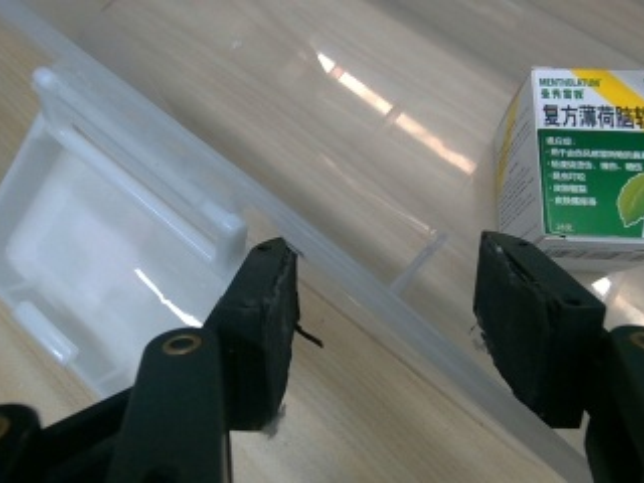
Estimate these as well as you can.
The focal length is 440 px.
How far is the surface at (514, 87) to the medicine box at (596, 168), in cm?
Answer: about 8.2 cm
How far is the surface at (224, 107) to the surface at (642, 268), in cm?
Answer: about 19.6 cm
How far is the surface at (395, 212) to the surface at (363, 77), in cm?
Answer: about 7.0 cm
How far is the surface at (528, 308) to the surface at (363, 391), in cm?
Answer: about 10.4 cm
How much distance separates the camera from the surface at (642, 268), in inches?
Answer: about 6.7 in
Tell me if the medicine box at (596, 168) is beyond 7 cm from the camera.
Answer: yes
